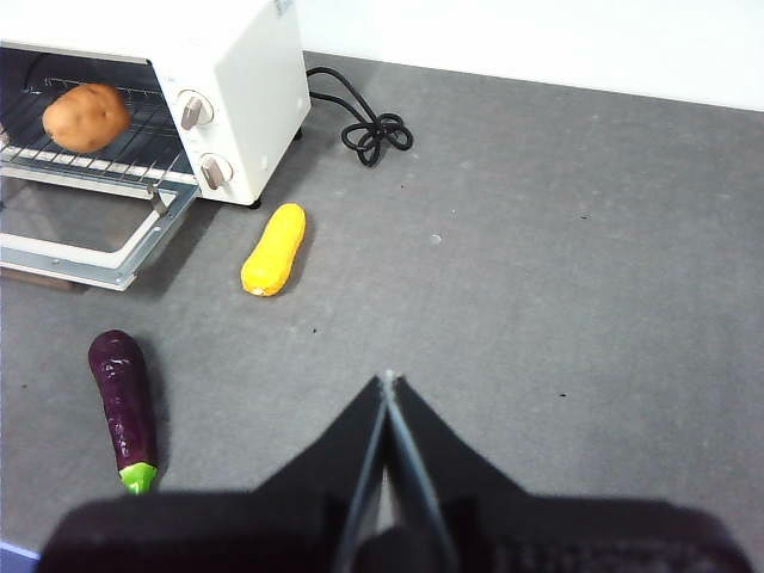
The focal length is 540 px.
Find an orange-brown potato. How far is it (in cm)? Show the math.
Position in the image: (88, 116)
Edge pixels: (57, 142), (117, 91)
Apparent size = sqrt((117 - 57)^2 + (142 - 91)^2) = 79 px
Actual size: about 8.4 cm
Depth = focal length * actual size / apparent size = 540 * 8.4 / 79 = 57.4 cm
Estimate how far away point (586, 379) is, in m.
0.507
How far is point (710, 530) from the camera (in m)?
0.055
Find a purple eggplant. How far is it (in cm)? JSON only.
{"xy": [115, 357], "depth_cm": 48.5}
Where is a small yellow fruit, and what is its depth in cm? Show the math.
Position in the image: (266, 269)
Edge pixels: (259, 241), (292, 260)
Apparent size = sqrt((292 - 259)^2 + (260 - 241)^2) = 38 px
Actual size: about 4.1 cm
Depth = focal length * actual size / apparent size = 540 * 4.1 / 38 = 58.3 cm
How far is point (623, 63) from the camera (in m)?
0.762
